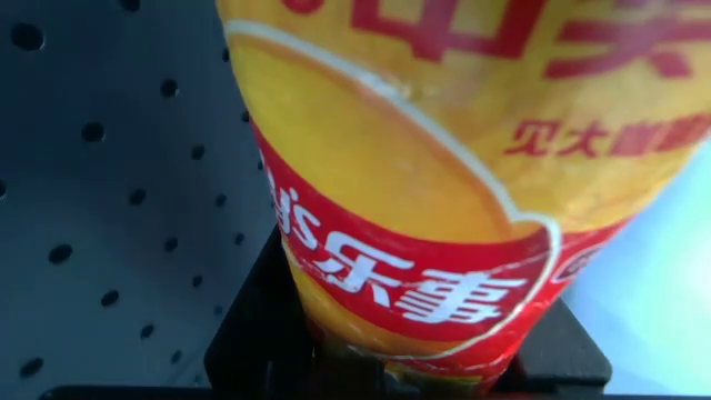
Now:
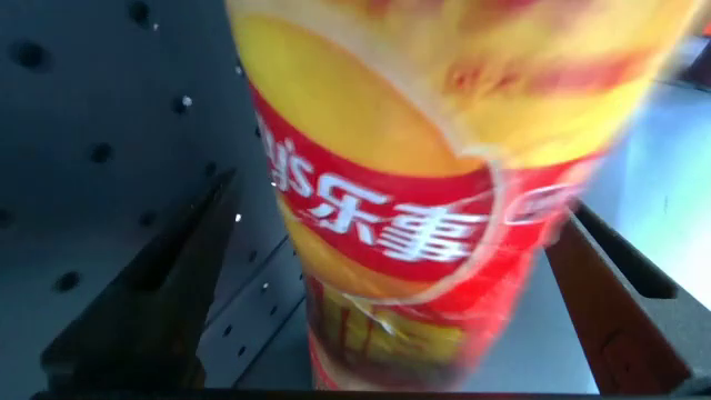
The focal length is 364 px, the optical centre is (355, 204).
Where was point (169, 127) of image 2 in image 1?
[187, 171]
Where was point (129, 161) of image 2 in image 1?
[155, 203]
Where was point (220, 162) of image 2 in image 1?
[229, 196]
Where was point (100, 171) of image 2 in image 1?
[133, 213]
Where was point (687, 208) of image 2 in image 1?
[654, 219]
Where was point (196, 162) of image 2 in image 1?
[208, 198]
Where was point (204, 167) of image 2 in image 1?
[216, 201]
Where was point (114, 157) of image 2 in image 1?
[144, 200]
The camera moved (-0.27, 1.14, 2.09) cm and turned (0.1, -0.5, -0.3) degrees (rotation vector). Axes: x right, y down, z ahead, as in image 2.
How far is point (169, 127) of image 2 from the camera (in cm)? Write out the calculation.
In image 1: (187, 171)
Lens distortion: small
With the camera's turn undone = (187, 171) rotated by (-0.1, 0.5, 0.3) degrees = (191, 171)
Disparity in y = 171 − 127 = 44 px
Pixels from centre = 171 − 204 = -33 px
Depth = (focal length × move down − pixels from centre × move ahead) ÷ disparity = (364 × 1.14 − (-33) × 2.09) ÷ 44 = (414.96 − (-68.97)) ÷ 44 = 483.93 ÷ 44 = 11.0 cm
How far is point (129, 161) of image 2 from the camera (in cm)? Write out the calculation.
In image 1: (155, 203)
Lens distortion: small
With the camera's turn undone = (155, 203) rotated by (-0.1, 0.5, 0.3) degrees = (159, 203)
Disparity in y = 203 − 161 = 42 px
Pixels from centre = 203 − 204 = -1 px
Depth = (focal length × move down − pixels from centre × move ahead) ÷ disparity = (364 × 1.14 − (-1) × 2.09) ÷ 42 = (414.96 − (-2.09)) ÷ 42 = 417.05 ÷ 42 = 9.9 cm
